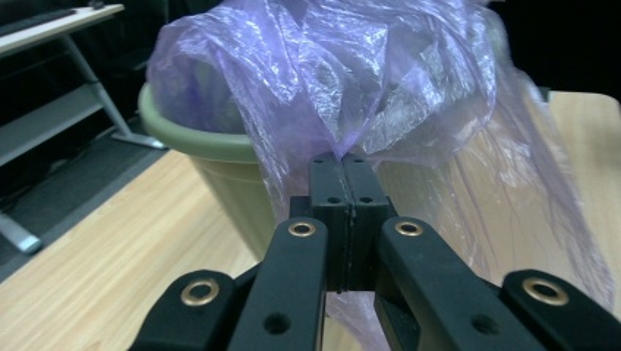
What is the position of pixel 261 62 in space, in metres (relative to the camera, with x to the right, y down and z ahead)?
(-0.020, -0.047, 0.131)

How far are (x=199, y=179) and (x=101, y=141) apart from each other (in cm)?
198.3

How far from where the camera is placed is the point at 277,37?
143mm

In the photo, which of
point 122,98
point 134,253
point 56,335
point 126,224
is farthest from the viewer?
point 122,98

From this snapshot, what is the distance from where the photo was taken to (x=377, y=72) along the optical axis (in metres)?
0.136

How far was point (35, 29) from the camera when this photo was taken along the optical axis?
135.3 centimetres

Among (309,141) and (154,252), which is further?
(154,252)

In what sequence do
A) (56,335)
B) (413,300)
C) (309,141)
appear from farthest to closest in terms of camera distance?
(56,335) > (309,141) > (413,300)

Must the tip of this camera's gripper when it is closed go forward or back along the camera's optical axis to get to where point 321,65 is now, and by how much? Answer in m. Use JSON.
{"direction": "forward", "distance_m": 0.022}

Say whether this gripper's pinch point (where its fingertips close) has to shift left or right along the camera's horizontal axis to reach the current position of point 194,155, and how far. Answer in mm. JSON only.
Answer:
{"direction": "left", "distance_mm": 64}

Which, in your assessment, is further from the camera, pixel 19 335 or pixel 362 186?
pixel 19 335

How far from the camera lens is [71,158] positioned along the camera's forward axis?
1.904 m

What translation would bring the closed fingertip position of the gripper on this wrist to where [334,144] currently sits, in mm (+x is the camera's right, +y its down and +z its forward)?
(-1, -14, 6)

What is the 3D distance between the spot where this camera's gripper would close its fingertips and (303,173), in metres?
0.013

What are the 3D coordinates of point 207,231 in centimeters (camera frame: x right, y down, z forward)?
(-12.1, 6.6, 37.1)

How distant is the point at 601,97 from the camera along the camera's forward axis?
17.24 inches

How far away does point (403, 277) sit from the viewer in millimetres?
65

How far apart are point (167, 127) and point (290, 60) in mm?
71

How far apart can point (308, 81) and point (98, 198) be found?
1.789 meters

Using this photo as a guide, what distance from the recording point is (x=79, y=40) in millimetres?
1782

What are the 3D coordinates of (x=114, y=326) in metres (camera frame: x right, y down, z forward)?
(-0.184, 0.142, 0.297)

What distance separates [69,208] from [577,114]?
6.299ft

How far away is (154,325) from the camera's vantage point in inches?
2.00

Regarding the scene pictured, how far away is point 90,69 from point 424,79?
211.3cm

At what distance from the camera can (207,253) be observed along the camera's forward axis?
0.345m

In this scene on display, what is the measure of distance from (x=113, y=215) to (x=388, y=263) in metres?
0.453

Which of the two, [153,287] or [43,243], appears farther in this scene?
[43,243]
